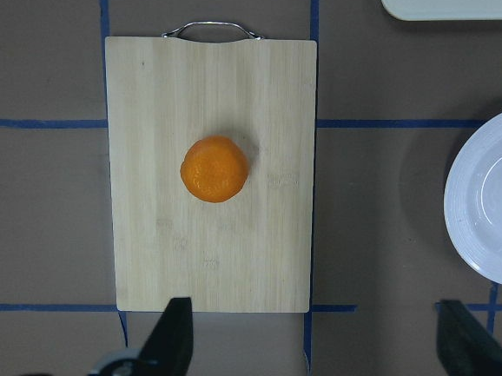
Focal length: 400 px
how much to move the arm left or right and up or down so it lines up with the orange
In m, please. A rough figure will do.
left: 0.08 m, then up: 0.03 m

how far is the orange in front of gripper along the direction its pointing
In m, please. A rough figure will do.
0.26 m

